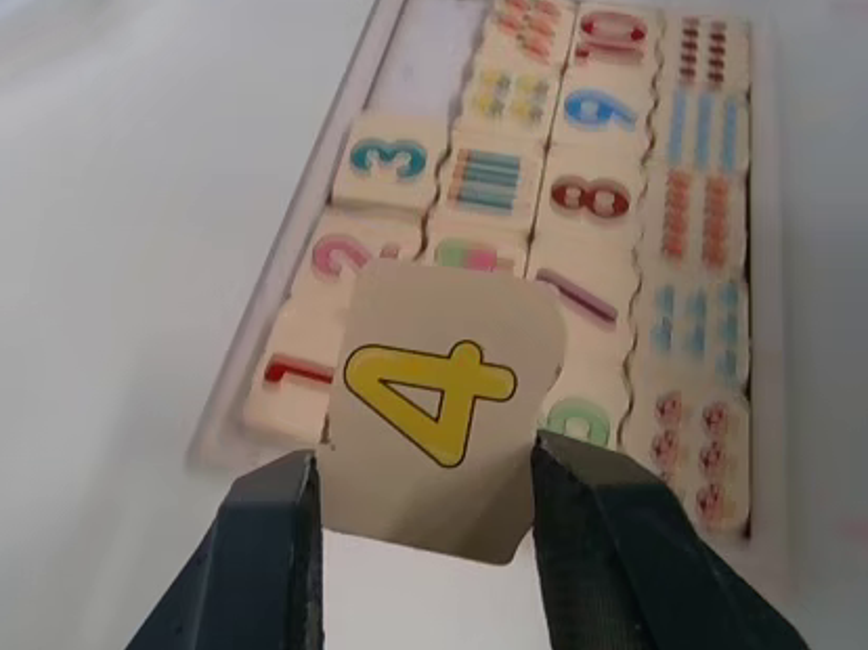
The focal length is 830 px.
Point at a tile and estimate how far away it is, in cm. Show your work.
Position in the image: (391, 158)
Edges: (342, 157), (436, 168)
Apparent size = √((436 − 342)² + (168 − 157)²) = 95 px
Physical size ≈ 2.8 cm
Distance from the camera = focal length × physical size / apparent size = 830 × 2.8 / 95 = 24.5 cm
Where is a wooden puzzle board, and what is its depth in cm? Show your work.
Position in the image: (577, 143)
Edges: (292, 202), (781, 313)
Apparent size = √((781 − 292)² + (313 − 202)²) = 501 px
Physical size ≈ 13.5 cm
Distance from the camera = focal length × physical size / apparent size = 830 × 13.5 / 501 = 22.4 cm
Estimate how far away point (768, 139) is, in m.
0.250
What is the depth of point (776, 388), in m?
0.199
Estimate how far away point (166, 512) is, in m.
0.185
